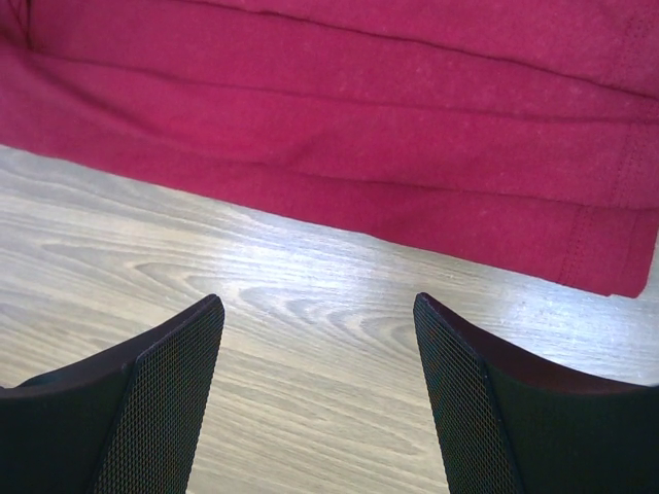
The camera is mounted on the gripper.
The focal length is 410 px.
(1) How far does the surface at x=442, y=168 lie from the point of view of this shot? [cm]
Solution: Roughly 21.7 cm.
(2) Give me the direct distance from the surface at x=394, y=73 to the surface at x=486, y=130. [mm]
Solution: That's roughly 58 mm.
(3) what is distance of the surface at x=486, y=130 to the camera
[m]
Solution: Estimated at 0.206 m.
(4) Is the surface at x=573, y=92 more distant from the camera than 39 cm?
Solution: no
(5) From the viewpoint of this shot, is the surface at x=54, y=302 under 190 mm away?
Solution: no
